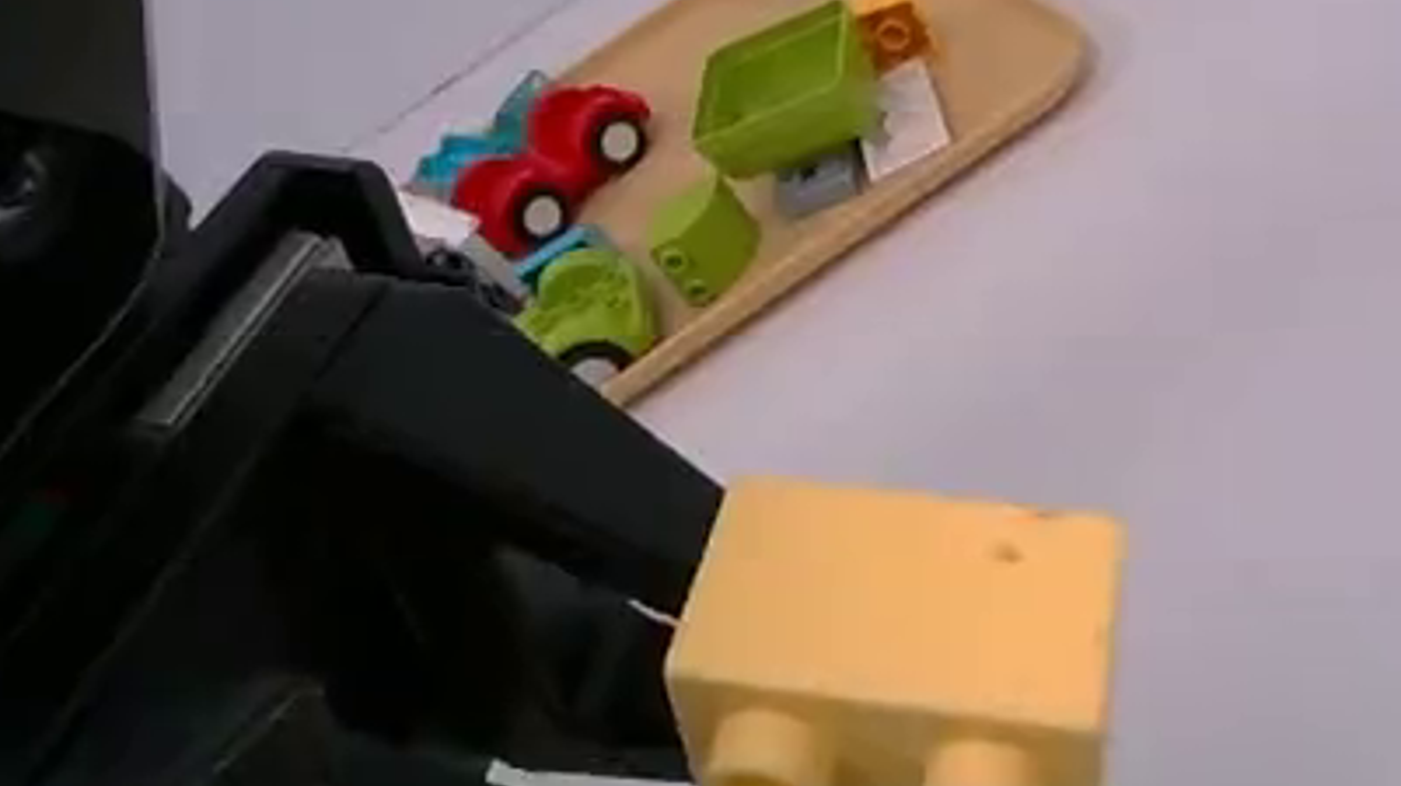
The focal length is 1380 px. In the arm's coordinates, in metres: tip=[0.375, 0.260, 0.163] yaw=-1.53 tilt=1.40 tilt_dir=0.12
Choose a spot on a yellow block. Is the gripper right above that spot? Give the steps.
Yellow block: at (896, 623)
Spot straight below the gripper: (907, 761)
Offset right in the image ~ 0.000 m
Offset up in the image ~ 0.010 m
Image right, in the arm's axes = (cos(yaw), sin(yaw)) = (cos(-1.53), sin(-1.53)) = (0.041, -0.999)
Image up, in the arm's axes = (-sin(yaw), cos(yaw)) = (0.999, 0.041)
Move = offset right * image right + offset up * image up = 0.000 * (0.041, -0.999) + 0.010 * (0.999, 0.041) = (0.010, 0.000) m
Target = tip + move = (0.375, 0.260) + (0.010, 0.000) = (0.385, 0.260) m
Length of the move = sqrt(0.010**2 + 0.000**2) = 0.010 m
Lined up (within 0.02 m)? 0.010 < 0.02, so yes
